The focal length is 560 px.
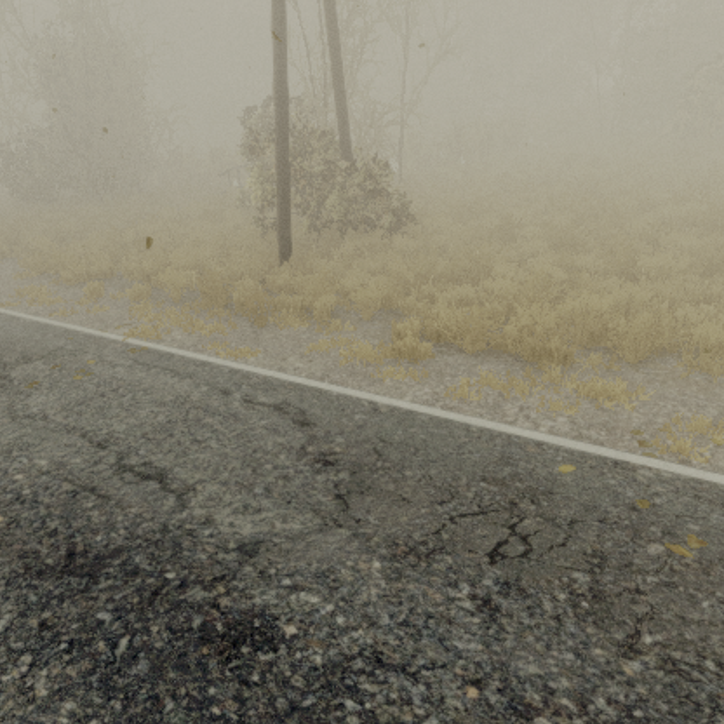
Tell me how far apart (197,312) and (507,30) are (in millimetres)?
32152

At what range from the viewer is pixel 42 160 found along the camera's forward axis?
938 inches

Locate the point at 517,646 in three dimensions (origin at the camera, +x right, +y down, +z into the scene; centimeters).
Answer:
(89, 165, 317)

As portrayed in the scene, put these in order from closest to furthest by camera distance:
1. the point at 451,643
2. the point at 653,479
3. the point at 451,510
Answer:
the point at 451,643, the point at 451,510, the point at 653,479

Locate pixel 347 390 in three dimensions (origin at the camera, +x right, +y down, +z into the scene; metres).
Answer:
(-0.20, 0.36, 6.51)

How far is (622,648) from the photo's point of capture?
317cm

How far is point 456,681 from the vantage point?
2.95 m

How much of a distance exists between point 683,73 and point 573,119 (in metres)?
4.43

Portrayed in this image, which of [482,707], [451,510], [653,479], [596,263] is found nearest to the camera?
[482,707]

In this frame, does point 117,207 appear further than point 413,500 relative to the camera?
Yes

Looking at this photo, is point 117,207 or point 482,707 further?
point 117,207

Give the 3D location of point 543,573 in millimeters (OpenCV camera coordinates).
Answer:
(1188, 1418, 3722)

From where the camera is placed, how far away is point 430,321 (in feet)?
26.2

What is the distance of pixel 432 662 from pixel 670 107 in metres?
31.7

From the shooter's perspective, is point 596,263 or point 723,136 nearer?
point 596,263

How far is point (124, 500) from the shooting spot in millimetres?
4504

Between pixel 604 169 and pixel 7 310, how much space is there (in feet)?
55.5

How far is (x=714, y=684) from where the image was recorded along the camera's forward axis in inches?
117

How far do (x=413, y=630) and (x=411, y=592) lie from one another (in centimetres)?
31

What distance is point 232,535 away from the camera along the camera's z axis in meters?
4.07

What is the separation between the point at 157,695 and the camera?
9.27 ft

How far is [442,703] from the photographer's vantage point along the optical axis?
2824 mm
